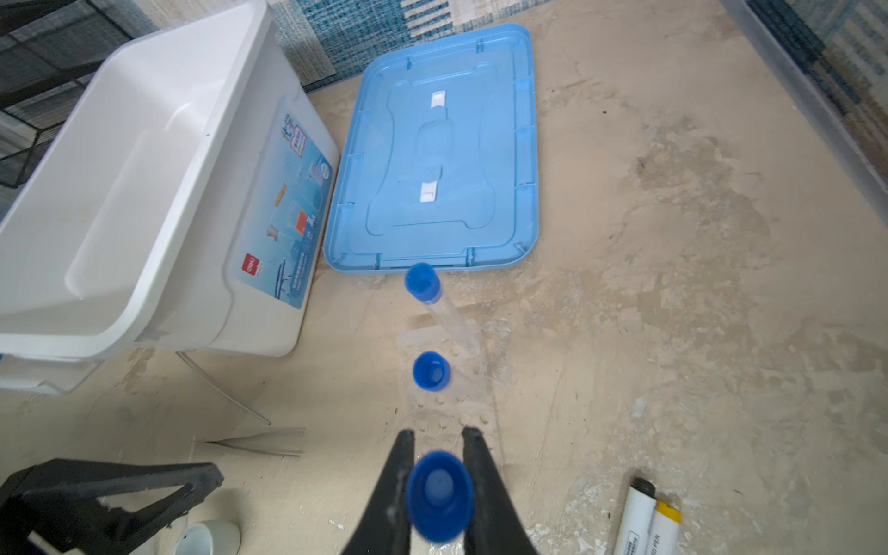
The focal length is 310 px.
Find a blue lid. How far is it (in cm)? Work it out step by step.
Location: (480, 120)
Edges: (343, 154), (537, 150)
Apparent size = √((537 − 343)² + (154 − 150)²) = 194 px
Real size ≈ 25.1 cm
Distance from the camera = focal length × real size / apparent size = 310 × 25.1 / 194 = 40.1 cm
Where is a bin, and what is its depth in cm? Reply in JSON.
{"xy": [144, 144], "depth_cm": 37.7}
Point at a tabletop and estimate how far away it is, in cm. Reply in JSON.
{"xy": [673, 288], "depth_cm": 26.8}
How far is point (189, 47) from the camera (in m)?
0.35
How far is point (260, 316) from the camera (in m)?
0.29
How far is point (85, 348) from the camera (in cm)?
18.9
